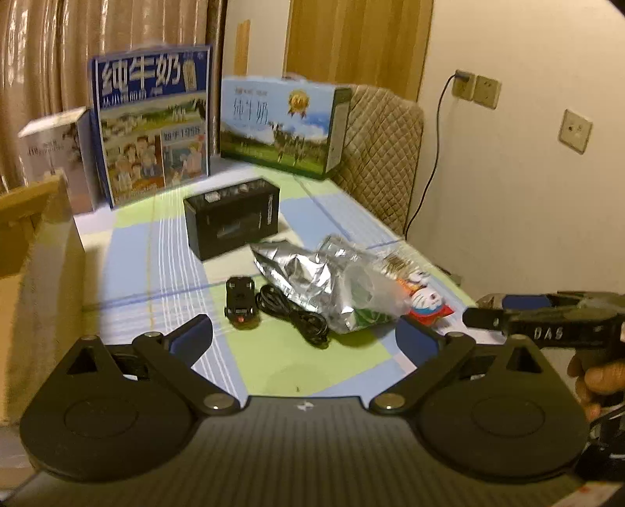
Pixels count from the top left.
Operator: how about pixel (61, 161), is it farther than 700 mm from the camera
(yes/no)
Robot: No
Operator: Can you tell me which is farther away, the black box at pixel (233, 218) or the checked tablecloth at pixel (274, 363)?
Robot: black box
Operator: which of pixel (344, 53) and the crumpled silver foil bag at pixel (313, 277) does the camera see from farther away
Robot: pixel (344, 53)
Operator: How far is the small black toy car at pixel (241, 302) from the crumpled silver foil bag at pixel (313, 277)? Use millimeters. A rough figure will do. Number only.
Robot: 85
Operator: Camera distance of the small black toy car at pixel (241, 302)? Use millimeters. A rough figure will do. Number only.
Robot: 303
